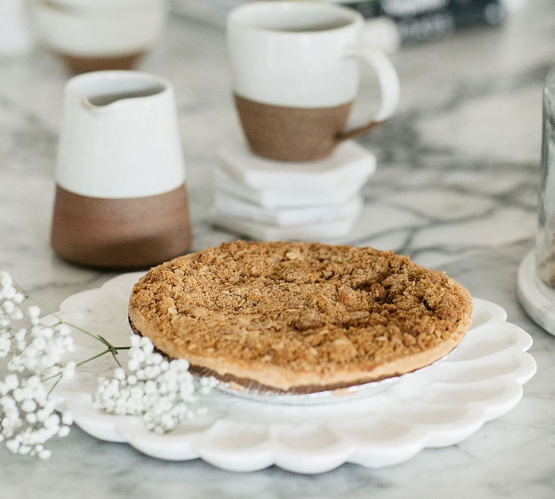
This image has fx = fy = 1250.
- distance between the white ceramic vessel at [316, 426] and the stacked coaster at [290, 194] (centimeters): 28
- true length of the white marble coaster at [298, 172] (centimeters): 12
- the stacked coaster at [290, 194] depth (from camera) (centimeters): 98
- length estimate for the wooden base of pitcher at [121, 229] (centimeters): 10
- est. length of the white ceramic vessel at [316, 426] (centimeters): 27
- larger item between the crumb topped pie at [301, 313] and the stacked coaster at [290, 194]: crumb topped pie
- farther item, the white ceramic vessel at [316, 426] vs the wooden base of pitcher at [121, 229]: wooden base of pitcher
